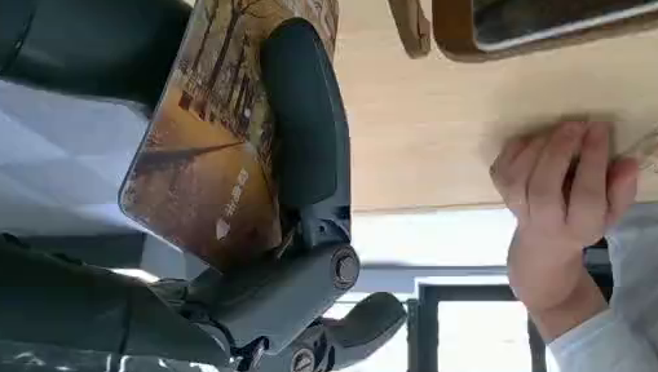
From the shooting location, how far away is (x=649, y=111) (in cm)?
39.0

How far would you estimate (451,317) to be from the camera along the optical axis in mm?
3837

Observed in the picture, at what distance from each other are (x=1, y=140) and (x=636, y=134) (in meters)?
2.383

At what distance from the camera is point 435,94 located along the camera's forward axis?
0.386m

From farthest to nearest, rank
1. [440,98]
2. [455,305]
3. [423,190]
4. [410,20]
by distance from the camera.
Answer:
[455,305] > [423,190] > [440,98] > [410,20]

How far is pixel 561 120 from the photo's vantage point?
1.343 feet

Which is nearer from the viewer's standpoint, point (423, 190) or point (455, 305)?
point (423, 190)

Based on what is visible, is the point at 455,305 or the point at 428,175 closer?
the point at 428,175

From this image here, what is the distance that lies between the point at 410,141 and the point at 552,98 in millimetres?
114

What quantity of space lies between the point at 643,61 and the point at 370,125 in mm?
185

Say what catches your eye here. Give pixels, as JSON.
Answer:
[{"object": "card", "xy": [226, 98]}]

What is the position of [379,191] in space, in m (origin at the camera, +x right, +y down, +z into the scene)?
(0.049, 0.005, 0.557)

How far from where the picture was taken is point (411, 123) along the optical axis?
423mm

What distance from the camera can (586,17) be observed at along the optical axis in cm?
7.3

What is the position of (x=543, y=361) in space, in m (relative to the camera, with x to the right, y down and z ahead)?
(1.339, 1.095, 3.586)

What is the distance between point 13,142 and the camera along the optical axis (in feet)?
7.282

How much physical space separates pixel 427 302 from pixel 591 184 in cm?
358.5

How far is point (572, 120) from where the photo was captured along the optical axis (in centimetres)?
40.7
